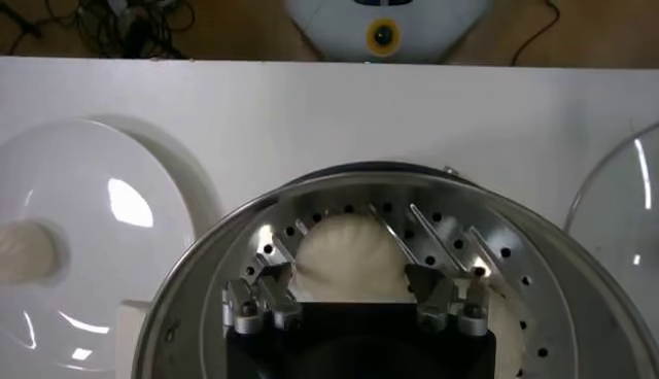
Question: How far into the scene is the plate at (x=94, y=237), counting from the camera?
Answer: 43.5 cm

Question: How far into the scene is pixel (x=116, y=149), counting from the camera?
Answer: 40.6 cm

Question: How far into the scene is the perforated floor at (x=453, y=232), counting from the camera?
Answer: 24.1 cm

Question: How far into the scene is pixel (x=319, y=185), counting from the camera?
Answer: 18.3 cm

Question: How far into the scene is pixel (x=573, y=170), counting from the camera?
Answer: 36.3 cm

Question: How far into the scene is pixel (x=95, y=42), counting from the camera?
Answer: 118.6 cm

